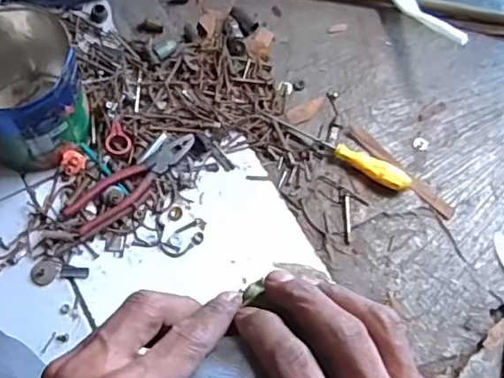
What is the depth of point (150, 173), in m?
0.75
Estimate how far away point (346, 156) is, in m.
0.80
